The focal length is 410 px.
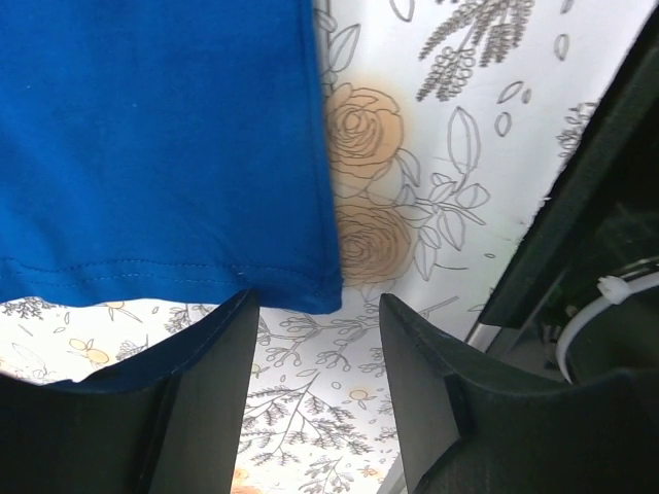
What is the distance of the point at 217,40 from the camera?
98 mm

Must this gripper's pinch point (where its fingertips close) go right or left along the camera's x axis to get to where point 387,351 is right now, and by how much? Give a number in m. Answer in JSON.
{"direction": "right", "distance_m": 0.022}

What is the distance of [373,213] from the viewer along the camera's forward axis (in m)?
0.131

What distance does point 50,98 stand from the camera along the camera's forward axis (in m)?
0.110

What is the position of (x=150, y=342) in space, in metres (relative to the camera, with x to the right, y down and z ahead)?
(-0.078, 0.042, 0.185)

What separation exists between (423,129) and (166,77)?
7.0cm

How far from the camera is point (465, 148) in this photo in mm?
114

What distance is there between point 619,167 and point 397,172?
0.063m

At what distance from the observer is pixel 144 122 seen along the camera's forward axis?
11.3 cm

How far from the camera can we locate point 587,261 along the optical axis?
133 mm

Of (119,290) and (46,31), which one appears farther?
(119,290)

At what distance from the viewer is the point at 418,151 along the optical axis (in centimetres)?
11.6

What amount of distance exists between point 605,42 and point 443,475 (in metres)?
0.104

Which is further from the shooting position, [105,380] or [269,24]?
[269,24]

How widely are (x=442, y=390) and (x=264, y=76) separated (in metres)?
0.084

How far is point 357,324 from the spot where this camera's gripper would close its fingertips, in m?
0.027

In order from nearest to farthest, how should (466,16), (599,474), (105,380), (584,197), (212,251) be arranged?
(599,474)
(105,380)
(466,16)
(584,197)
(212,251)

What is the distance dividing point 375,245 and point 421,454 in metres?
0.071

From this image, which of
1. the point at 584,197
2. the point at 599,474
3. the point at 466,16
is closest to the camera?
the point at 599,474

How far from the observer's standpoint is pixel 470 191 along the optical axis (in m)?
0.123

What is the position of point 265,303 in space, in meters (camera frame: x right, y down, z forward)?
(-0.022, 0.020, 0.157)

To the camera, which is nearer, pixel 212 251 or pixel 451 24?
pixel 451 24

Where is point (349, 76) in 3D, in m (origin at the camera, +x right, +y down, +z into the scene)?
(0.007, -0.045, 0.104)

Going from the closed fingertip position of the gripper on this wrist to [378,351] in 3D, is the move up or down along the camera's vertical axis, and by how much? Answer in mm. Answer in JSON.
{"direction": "down", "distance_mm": 26}

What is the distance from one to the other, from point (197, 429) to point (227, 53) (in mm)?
86

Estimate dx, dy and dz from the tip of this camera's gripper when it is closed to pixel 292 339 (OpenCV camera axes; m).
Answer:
(-0.011, 0.021, 0.027)

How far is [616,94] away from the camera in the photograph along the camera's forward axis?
102 mm
